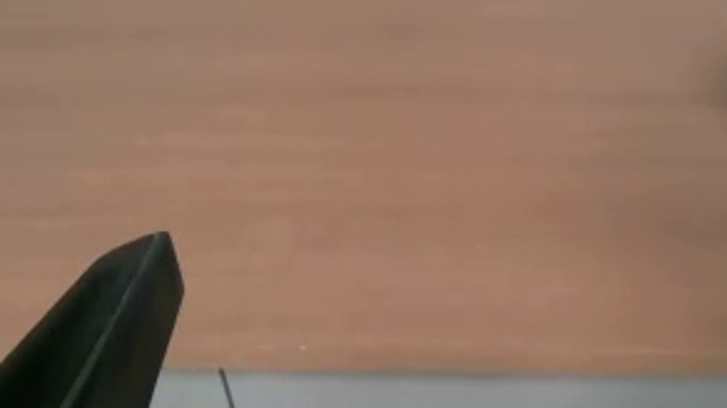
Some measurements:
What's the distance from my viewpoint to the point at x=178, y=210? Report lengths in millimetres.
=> around 485 mm
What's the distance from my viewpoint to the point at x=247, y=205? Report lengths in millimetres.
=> around 486 mm
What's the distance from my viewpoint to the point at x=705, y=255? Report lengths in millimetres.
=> around 420 mm
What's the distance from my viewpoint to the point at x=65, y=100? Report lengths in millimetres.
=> around 609 mm
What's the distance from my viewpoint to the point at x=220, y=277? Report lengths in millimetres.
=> around 431 mm
